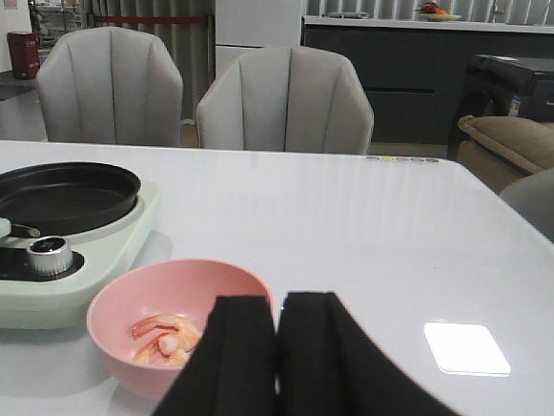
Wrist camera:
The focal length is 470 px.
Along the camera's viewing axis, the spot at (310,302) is 107 millimeters out.
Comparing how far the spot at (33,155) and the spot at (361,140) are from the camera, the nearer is the spot at (33,155).
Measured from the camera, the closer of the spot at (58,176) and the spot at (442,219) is the spot at (58,176).
